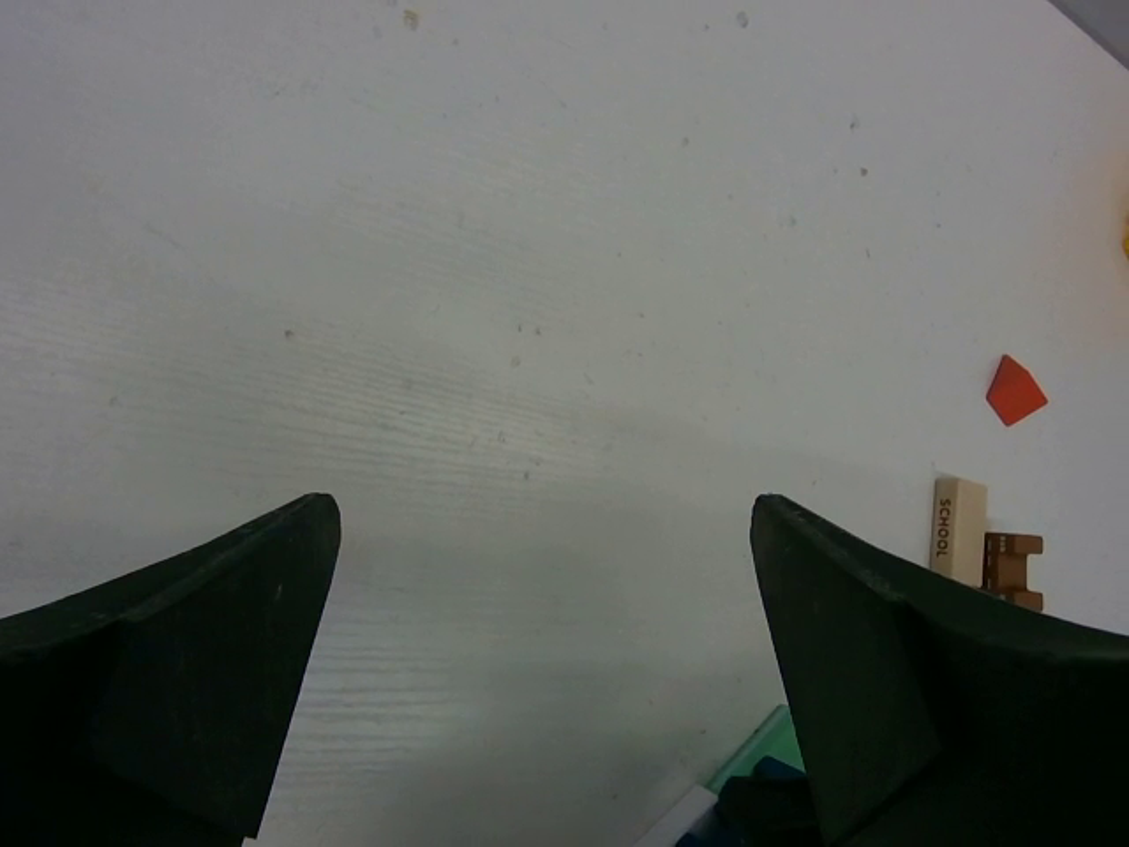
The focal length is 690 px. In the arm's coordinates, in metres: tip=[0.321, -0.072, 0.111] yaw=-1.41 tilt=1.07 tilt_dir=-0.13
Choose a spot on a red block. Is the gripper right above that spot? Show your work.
Red block: at (1016, 396)
Spot straight below the gripper: (401, 539)
Gap right in the picture ≈ 0.391 m
Gap up in the picture ≈ 0.093 m
Picture right, in the arm's axes = (cos(yaw), sin(yaw)) = (cos(-1.41), sin(-1.41)) = (0.160, -0.987)
Picture up, in the arm's axes = (-sin(yaw), cos(yaw)) = (0.987, 0.160)
Move = gap right · picture right + gap up · picture up = 0.391 · (0.160, -0.987) + 0.093 · (0.987, 0.160) = (0.154, -0.371) m
Goal = tip + move = (0.321, -0.072) + (0.154, -0.371) = (0.475, -0.443) m
Distance to move = √(0.154² + (-0.371)²) = 0.402 m
Lined up (within 0.02 m)? 0.402 ≥ 0.02, so no
